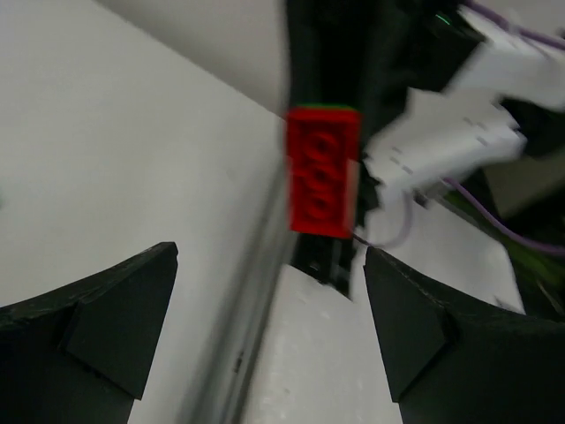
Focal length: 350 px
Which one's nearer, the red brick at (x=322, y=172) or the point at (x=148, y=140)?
The red brick at (x=322, y=172)
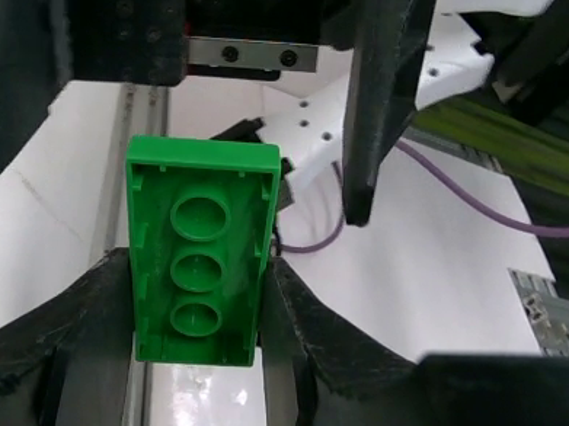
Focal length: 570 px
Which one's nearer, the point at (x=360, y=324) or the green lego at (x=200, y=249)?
The green lego at (x=200, y=249)
